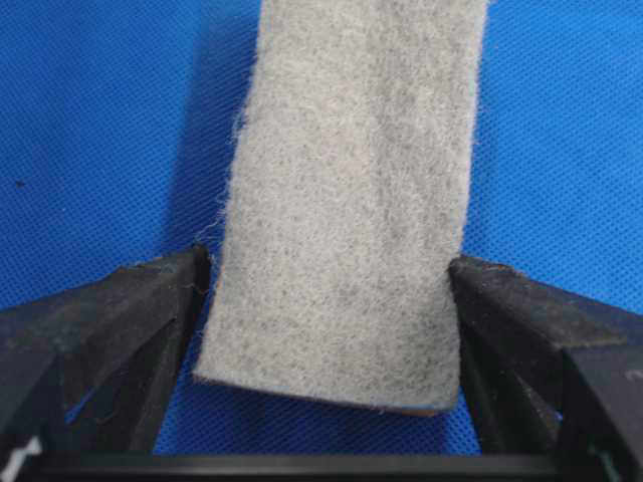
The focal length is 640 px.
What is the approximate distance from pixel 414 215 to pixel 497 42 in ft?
0.195

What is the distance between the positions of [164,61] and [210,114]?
0.021 m

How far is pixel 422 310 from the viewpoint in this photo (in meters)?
0.136

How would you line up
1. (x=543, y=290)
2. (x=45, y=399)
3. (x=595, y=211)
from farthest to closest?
(x=595, y=211), (x=543, y=290), (x=45, y=399)

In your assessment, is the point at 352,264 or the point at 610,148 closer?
the point at 352,264

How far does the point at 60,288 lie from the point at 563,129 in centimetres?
13.7

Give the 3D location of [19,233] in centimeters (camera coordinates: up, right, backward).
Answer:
(0.1, -7.9, -17.3)

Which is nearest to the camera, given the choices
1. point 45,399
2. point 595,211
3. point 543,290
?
point 45,399

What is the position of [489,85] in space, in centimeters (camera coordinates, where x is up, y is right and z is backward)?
(3.9, 4.6, -16.5)

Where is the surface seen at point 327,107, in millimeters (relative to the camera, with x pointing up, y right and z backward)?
(28, 4, -138)

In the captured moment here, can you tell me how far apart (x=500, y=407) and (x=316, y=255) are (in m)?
0.048

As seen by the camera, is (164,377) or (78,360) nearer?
(78,360)

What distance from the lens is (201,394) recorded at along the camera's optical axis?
16.7 centimetres

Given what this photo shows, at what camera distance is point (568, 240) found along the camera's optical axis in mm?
159

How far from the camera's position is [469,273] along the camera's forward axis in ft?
0.439

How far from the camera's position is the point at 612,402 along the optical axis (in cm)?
8.6

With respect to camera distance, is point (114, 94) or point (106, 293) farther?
point (114, 94)

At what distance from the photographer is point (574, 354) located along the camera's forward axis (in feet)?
0.296

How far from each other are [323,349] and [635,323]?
59 millimetres

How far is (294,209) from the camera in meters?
0.135

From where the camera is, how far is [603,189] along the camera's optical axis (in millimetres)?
159

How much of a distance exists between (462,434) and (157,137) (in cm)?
11.0

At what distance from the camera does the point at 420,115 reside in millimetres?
138
